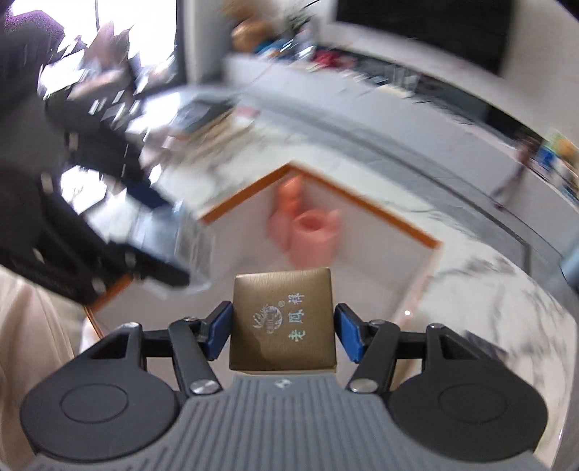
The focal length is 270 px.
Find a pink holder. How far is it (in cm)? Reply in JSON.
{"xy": [316, 228], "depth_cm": 34.5}
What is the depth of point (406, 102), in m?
1.32
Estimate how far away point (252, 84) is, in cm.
205.8
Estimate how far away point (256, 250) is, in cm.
37.4
